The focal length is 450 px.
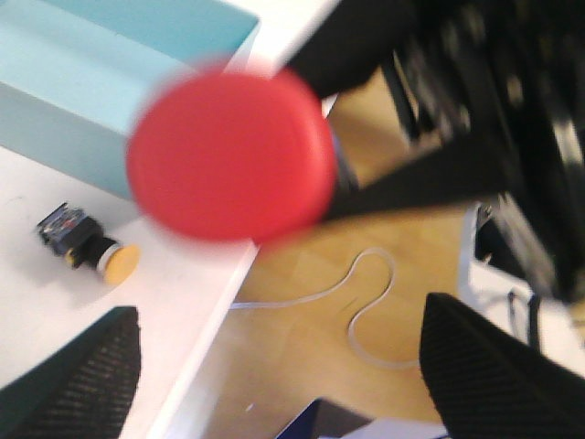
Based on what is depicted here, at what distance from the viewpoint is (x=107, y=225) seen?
406mm

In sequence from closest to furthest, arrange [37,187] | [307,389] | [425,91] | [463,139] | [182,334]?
[463,139]
[425,91]
[182,334]
[37,187]
[307,389]

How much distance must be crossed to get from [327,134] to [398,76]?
5.2 centimetres

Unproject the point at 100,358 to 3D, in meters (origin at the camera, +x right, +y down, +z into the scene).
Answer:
(-0.036, 0.030, 0.085)

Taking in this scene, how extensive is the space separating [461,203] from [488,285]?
361mm

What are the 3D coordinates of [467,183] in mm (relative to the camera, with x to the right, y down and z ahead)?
(45, -4, 116)

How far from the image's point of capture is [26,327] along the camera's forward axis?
33.9 centimetres

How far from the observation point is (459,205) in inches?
4.64

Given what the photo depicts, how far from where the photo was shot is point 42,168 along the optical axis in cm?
42.5

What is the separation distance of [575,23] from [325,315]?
1262 millimetres

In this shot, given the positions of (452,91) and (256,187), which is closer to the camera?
(256,187)

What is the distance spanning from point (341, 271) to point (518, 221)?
1316mm

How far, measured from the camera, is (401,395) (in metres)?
1.203

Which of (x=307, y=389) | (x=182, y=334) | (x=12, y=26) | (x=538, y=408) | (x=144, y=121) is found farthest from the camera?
(x=307, y=389)

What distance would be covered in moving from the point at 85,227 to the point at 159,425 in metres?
0.163

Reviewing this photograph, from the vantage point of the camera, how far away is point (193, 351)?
35.9 cm

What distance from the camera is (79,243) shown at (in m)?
0.357

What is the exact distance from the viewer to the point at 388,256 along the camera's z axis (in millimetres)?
1504

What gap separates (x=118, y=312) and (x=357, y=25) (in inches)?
3.54

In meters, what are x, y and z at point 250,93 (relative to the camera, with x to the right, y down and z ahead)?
(-0.009, -0.022, 0.095)

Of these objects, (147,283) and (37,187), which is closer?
(147,283)

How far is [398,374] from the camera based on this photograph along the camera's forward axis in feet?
4.074

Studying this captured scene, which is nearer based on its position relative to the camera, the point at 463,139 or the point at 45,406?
the point at 45,406
